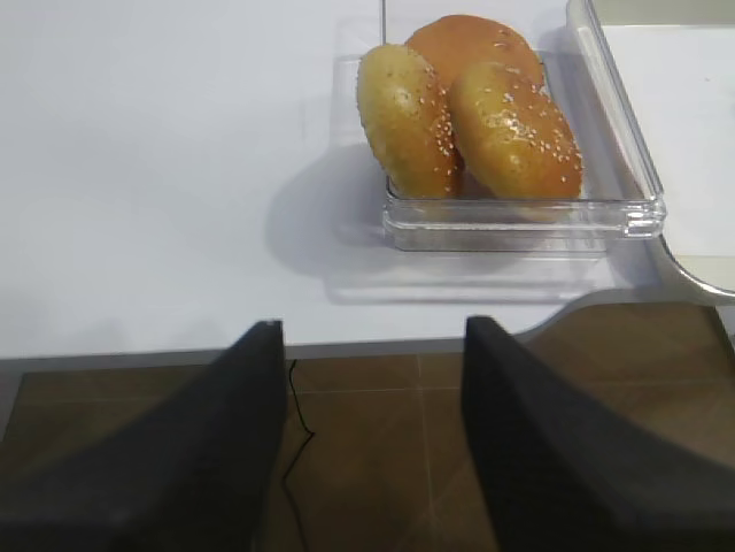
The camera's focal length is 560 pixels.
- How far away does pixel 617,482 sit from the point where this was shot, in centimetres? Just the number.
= 5.9
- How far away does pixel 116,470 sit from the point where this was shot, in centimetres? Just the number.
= 6.3
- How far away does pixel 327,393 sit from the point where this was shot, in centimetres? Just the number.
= 112.2
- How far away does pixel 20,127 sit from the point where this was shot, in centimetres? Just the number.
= 37.0
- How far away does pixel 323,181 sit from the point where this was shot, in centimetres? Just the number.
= 34.6
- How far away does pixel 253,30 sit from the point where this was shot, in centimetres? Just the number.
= 42.9
